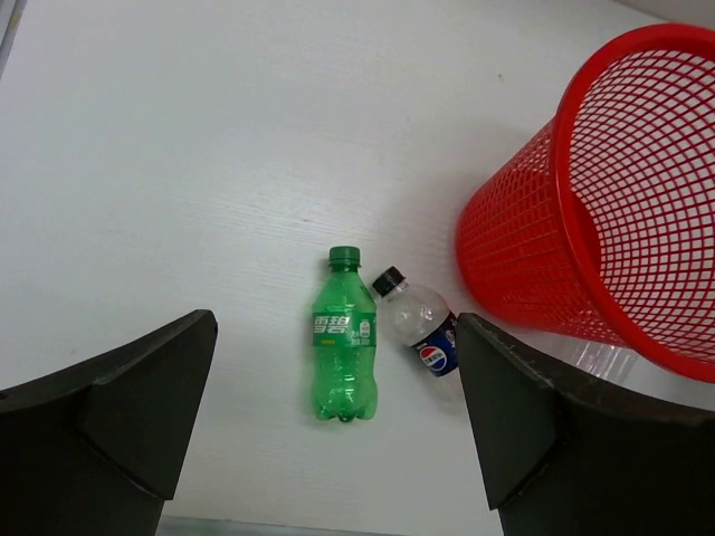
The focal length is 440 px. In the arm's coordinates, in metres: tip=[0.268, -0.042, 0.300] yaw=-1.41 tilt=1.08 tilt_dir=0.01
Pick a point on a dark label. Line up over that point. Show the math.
Dark label: at (438, 350)
Spot straight below the gripper: (265, 338)
Gap right in the picture ~ 0.156 m
Gap up in the picture ~ -0.011 m
Picture right, in the arm's axes = (cos(yaw), sin(yaw)) = (cos(-1.41), sin(-1.41)) = (0.160, -0.987)
Picture up, in the arm's axes = (-sin(yaw), cos(yaw)) = (0.987, 0.160)
Move = gap right * picture right + gap up * picture up = 0.156 * (0.160, -0.987) + (-0.011) * (0.987, 0.160) = (0.014, -0.156) m
Target = tip + move = (0.268, -0.042) + (0.014, -0.156) = (0.282, -0.198) m
Length of the move = sqrt(0.014**2 + (-0.156)**2) = 0.157 m
Lined up before moving (within 0.02 m)? 0.157 >= 0.02, so no
